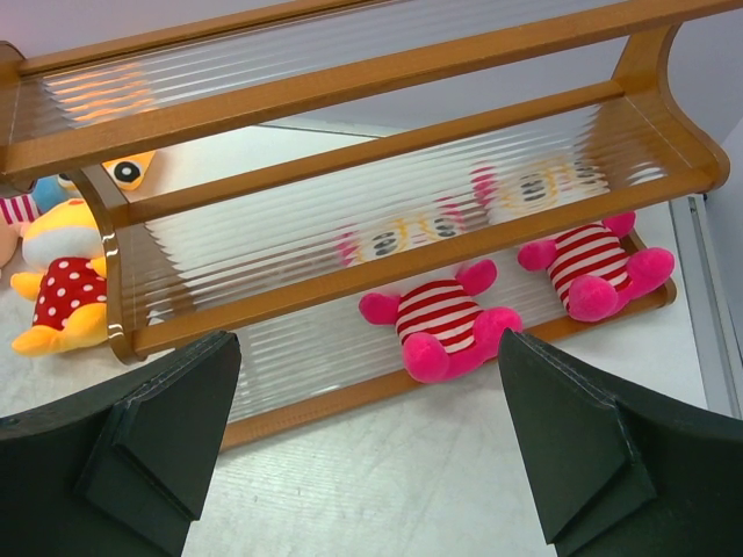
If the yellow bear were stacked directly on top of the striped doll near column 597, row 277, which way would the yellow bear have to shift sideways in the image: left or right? Right.
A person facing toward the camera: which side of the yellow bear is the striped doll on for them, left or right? Left.
